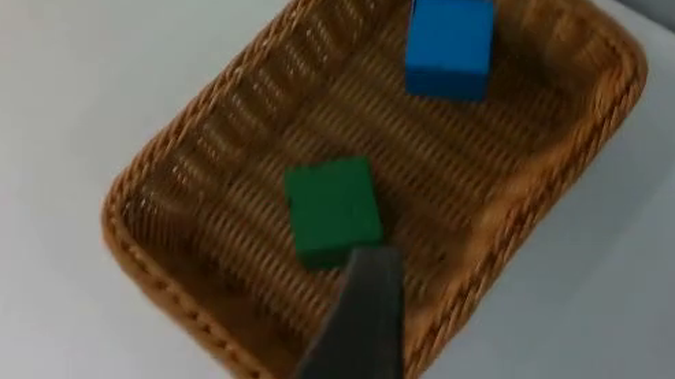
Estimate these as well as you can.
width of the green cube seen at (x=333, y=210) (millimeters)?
around 48mm
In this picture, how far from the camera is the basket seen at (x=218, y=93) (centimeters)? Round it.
around 49cm
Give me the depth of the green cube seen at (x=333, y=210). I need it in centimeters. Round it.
around 46cm
